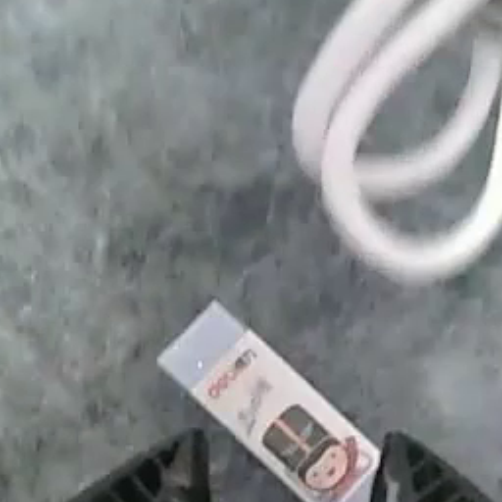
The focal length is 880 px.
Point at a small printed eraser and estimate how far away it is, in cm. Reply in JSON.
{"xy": [220, 361], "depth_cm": 17.0}
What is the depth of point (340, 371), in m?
0.18
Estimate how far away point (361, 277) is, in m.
0.19
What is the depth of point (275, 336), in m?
0.18
